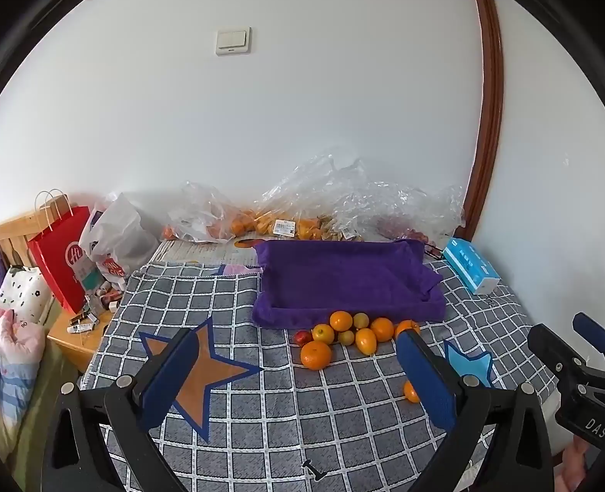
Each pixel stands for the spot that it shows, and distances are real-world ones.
| dist pixel (171, 167) to pixel (397, 233) | 64cm |
| depth reading for pixel (341, 198) | 59cm |
| pixel (363, 141) z-depth | 59cm |
| pixel (406, 436) depth (from camera) | 20cm |
| distance from camera to pixel (171, 167) | 56cm |
| sensor-to-pixel (397, 233) distance | 58cm |
| pixel (466, 273) depth (from camera) | 46cm |
| pixel (312, 315) depth estimate | 34cm |
